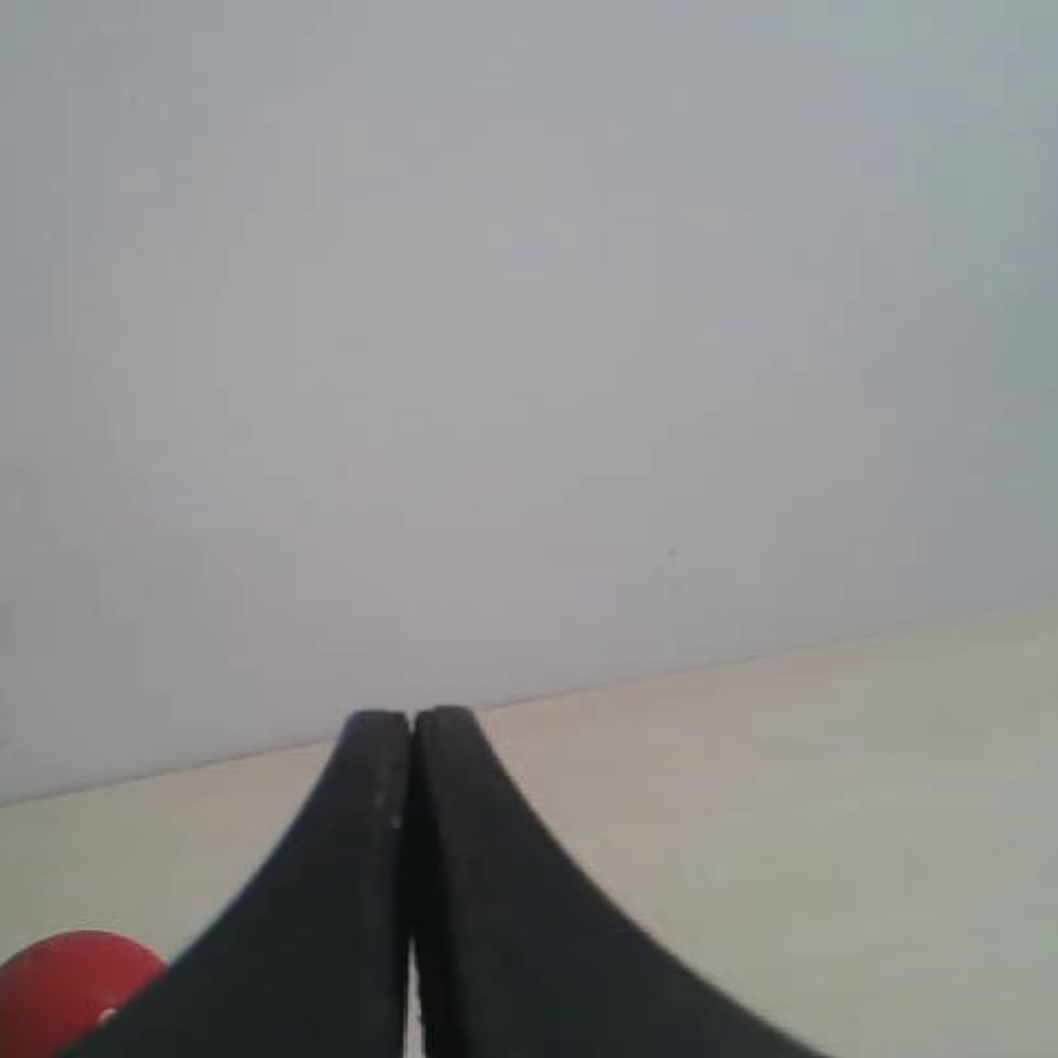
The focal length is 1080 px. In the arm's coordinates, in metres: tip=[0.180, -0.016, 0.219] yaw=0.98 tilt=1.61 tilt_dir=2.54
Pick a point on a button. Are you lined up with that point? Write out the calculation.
Button: pixel (51, 992)
Where the gripper would land if lowered straight down: below the image
Error right in the image ≈ -0.180 m
Error up in the image ≈ 0.230 m
Image right, in the arm's axes = (cos(yaw), sin(yaw)) = (cos(0.98), sin(0.98)) = (0.557, 0.830)
Image up, in the arm's axes = (-sin(yaw), cos(yaw)) = (-0.830, 0.557)
Move = error right * image right + error up * image up = -0.180 * (0.557, 0.830) + 0.230 * (-0.830, 0.557) = (-0.291, -0.021) m
Target = tip + move = (0.180, -0.016) + (-0.291, -0.021) = (-0.111, -0.037) m
Distance to move = sqrt((-0.291)^2 + (-0.021)^2) = 0.292 m
Lined up (within 0.02 m)? 0.292 >= 0.02, so no
